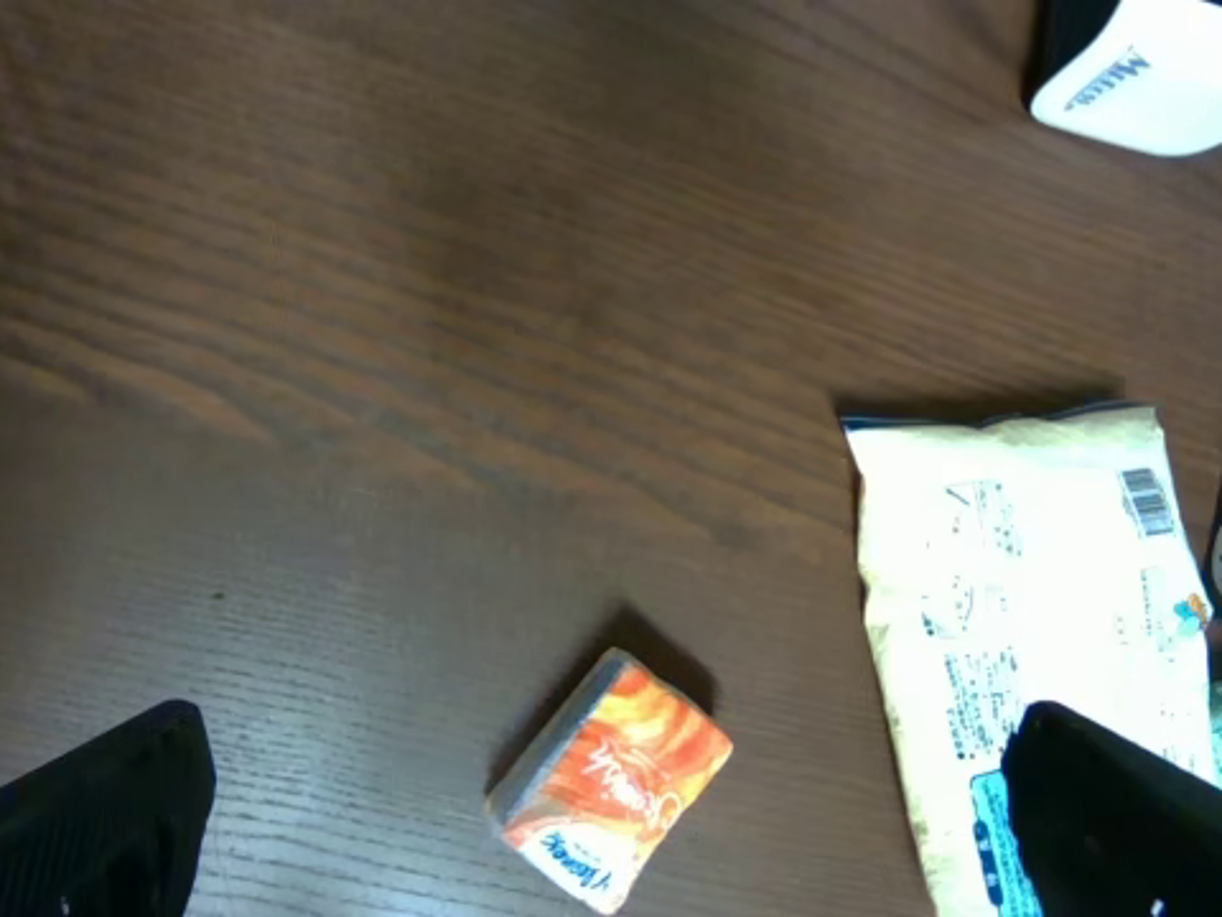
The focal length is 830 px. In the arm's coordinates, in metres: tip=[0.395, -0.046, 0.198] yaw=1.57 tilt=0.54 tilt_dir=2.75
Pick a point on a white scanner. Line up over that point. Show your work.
White scanner: at (1169, 72)
Where the gripper would land: (470, 575)
Offset right in the image ≈ 0.246 m
Offset up in the image ≈ 0.186 m
Image right, in the arm's axes = (cos(yaw), sin(yaw)) = (cos(1.57), sin(1.57)) = (0.001, 1.000)
Image up, in the arm's axes = (-sin(yaw), cos(yaw)) = (-1.000, 0.001)
Move = offset right × image right + offset up × image up = 0.246 × (0.001, 1.000) + 0.186 × (-1.000, 0.001) = (-0.186, 0.246) m
Goal = tip + move = (0.395, -0.046) + (-0.186, 0.246) = (0.209, 0.200) m
Distance to move = √((-0.186)² + 0.246²) = 0.308 m
Lined up to begin with (within 0.02 m)? 0.308 ≥ 0.02, so no
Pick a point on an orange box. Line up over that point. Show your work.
Orange box: at (622, 762)
Where the gripper would land: (470, 575)
Offset right in the image ≈ 0.048 m
Offset up in the image ≈ -0.060 m
Image right, in the arm's axes = (cos(yaw), sin(yaw)) = (cos(1.57), sin(1.57)) = (0.001, 1.000)
Image up, in the arm's axes = (-sin(yaw), cos(yaw)) = (-1.000, 0.001)
Move = offset right × image right + offset up × image up = 0.048 × (0.001, 1.000) + (-0.060) × (-1.000, 0.001) = (0.060, 0.048) m
Goal = tip + move = (0.395, -0.046) + (0.060, 0.048) = (0.455, 0.002) m
Distance to move = √(0.060² + 0.048²) = 0.077 m
Lined up to begin with (within 0.02 m)? 0.077 ≥ 0.02, so no
